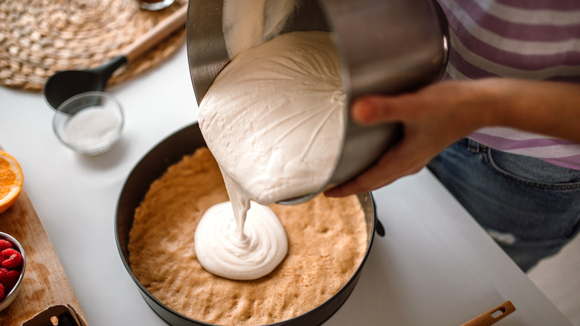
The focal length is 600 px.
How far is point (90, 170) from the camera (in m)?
0.62
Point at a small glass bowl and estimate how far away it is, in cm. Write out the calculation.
Pixel: (89, 122)
Endpoints: (53, 129), (123, 114)
Size in the image = √((123 − 53)² + (129 − 114)²) = 72 px
Real size ≈ 7.5 cm
Depth = focal length × real size ÷ size in the image = 600 × 7.5 ÷ 72 = 62.5 cm
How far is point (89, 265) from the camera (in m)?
0.56
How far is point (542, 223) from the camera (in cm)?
58.0
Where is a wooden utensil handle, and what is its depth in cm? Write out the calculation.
Pixel: (156, 34)
Endpoints: (125, 56), (187, 11)
Size in the image = √((187 − 125)² + (56 − 11)²) = 77 px
Real size ≈ 8.8 cm
Depth = focal length × real size ÷ size in the image = 600 × 8.8 ÷ 77 = 68.6 cm
